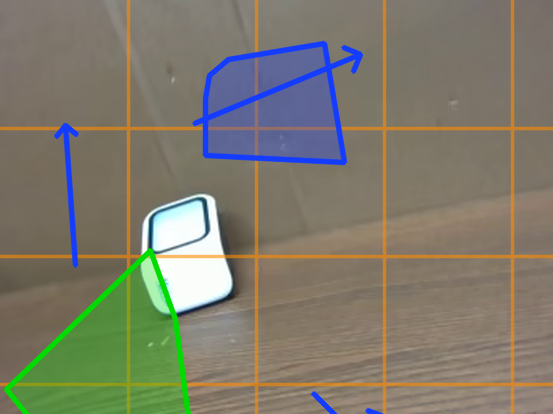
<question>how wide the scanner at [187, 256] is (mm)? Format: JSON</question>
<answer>{"answer_mm": 90}</answer>
